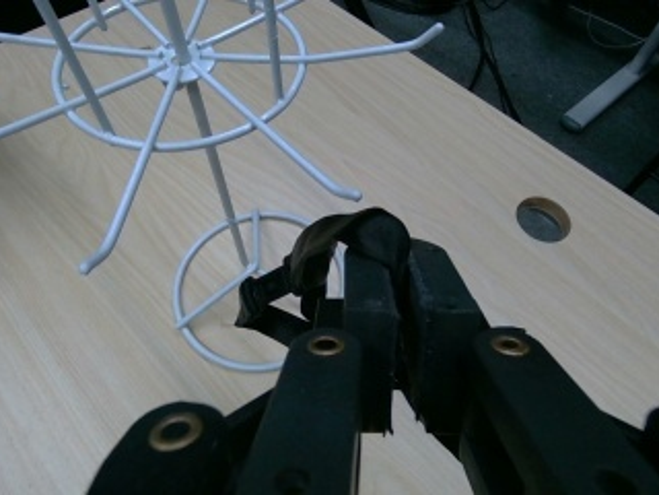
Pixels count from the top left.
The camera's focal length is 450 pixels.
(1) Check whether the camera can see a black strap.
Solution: yes
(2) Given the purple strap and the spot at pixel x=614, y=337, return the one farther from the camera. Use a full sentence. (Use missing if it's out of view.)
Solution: missing
